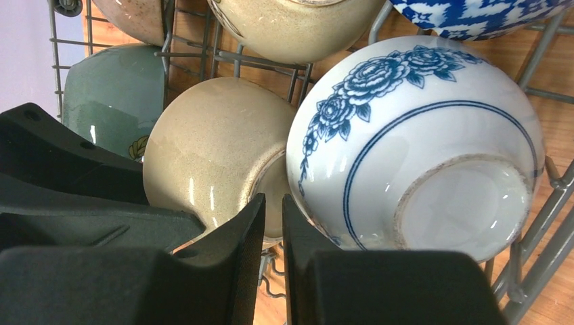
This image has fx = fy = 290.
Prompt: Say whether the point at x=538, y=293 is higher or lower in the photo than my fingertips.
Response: lower

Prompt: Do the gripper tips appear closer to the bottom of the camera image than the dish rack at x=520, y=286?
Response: no

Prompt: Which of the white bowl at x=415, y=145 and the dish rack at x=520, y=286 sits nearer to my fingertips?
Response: the white bowl

